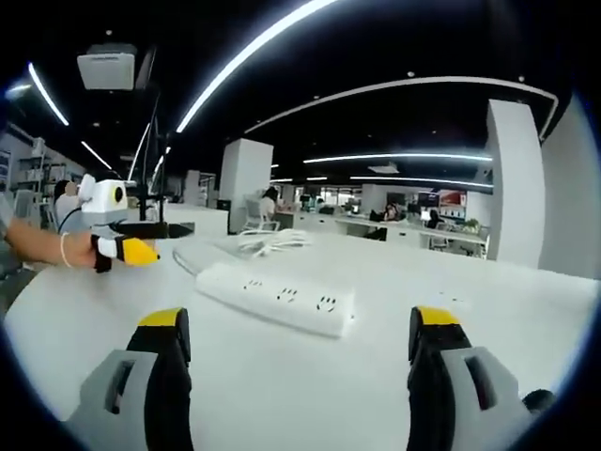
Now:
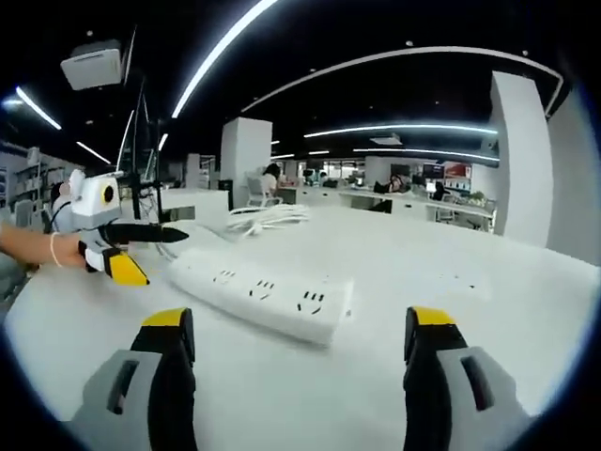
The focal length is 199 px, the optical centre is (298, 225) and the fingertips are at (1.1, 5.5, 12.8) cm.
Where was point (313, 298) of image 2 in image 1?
[327, 301]
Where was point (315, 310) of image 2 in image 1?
[330, 309]
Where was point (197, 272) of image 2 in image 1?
[224, 282]
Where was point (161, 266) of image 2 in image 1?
[183, 277]
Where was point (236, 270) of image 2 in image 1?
[260, 281]
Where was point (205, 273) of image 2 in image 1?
[231, 283]
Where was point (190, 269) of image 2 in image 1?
[217, 280]
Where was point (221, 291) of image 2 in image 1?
[246, 297]
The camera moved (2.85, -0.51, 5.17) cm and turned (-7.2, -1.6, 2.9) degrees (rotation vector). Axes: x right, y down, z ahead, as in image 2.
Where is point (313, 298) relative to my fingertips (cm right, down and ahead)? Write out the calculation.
Same point in image 1: (327, 301)
Lens distortion: too large to triangulate
Depth by eye ≈ 15.2 cm
Right of the camera ≈ 1.2 cm
Down from the camera ≈ 5.9 cm
Offset = (right, down, depth) - fingertips = (1.2, 5.9, 15.2) - (1.1, 5.5, 12.8) = (0.1, 0.4, 2.4) cm
If I closed now, would that point be between the fingertips? no
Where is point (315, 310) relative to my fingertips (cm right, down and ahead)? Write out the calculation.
Same point in image 1: (330, 309)
Lens distortion: too large to triangulate
Depth by eye ≈ 14.0 cm
Right of the camera ≈ 1.3 cm
Down from the camera ≈ 6.4 cm
Offset = (right, down, depth) - fingertips = (1.3, 6.4, 14.0) - (1.1, 5.5, 12.8) = (0.2, 0.9, 1.2) cm
If I closed now, would that point be between the fingertips? maybe
